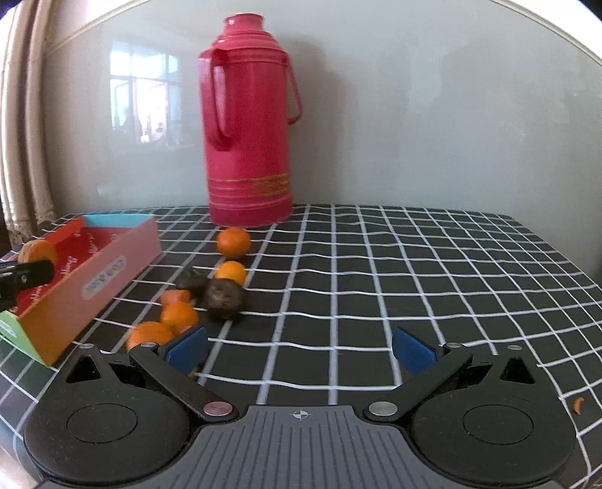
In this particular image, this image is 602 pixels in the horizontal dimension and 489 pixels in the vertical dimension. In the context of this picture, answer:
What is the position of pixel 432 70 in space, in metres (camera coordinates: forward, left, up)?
(0.418, -0.263, 0.373)

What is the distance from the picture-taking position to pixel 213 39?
1.400ft

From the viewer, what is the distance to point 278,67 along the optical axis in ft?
1.166

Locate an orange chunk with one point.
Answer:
[176, 296]

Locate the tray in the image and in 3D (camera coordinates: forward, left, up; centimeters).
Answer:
(113,263), at (26.2, 20.5, -0.5)

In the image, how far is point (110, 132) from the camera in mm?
524

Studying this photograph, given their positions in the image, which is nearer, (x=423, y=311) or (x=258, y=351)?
(x=258, y=351)

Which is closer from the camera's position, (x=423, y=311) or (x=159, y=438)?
(x=159, y=438)

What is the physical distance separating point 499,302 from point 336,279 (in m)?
0.188

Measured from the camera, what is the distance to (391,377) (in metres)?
0.182

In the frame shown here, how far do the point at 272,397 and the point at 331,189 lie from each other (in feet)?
1.473

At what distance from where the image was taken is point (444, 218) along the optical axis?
0.474 meters

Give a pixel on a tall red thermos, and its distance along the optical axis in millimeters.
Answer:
(250, 120), 371 millimeters

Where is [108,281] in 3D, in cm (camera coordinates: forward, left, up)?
(25.6, 20.8, -2.5)

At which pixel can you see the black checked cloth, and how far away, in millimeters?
(414, 271), 314 millimeters

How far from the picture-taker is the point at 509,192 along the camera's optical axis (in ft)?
1.634

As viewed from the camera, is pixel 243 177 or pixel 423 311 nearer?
pixel 423 311

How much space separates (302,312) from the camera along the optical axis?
0.831 ft

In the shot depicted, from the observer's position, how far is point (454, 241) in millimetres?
387

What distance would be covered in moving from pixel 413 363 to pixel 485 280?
0.263 m

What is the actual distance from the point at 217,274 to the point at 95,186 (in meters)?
0.598
